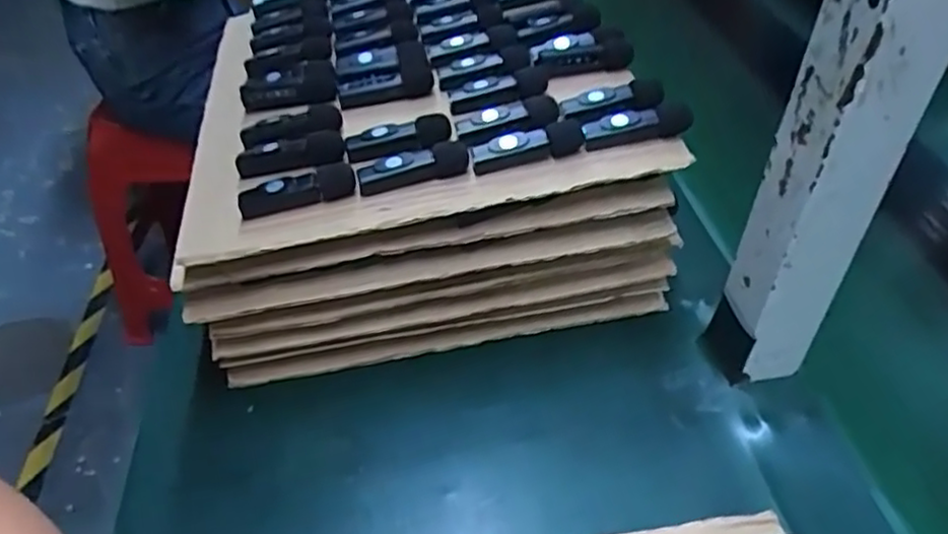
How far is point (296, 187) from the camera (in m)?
0.387
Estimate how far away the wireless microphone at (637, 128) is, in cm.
39.9
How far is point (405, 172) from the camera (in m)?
0.386
